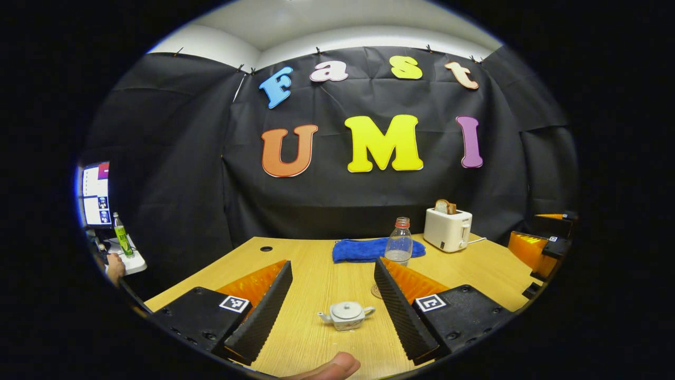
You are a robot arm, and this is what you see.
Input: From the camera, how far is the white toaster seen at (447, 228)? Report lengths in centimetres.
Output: Roughly 49.2 cm.
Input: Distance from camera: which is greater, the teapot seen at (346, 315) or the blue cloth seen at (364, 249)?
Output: The blue cloth.
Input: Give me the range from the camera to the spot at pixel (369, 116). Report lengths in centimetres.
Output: Roughly 71.1 cm.
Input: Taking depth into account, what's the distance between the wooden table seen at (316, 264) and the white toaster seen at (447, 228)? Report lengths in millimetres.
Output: Roughly 484 mm.
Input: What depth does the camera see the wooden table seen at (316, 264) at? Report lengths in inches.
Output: Roughly 20.5 in.
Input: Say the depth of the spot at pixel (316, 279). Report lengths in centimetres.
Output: Roughly 42.2 cm.
